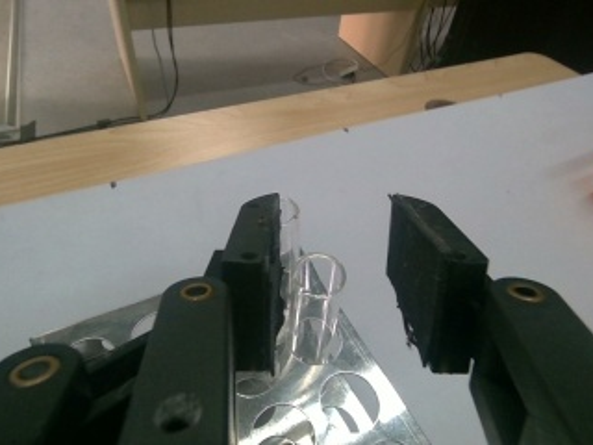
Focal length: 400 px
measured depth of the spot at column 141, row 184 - 0.29 meters
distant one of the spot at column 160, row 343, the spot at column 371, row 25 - The spot at column 371, row 25
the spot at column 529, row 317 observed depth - 0.07 meters
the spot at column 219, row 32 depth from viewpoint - 2.10 meters
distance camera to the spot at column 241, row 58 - 1.91 meters
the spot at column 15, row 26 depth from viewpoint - 2.03 meters
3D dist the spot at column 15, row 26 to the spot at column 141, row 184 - 2.38 meters
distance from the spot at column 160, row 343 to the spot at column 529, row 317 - 0.06 meters
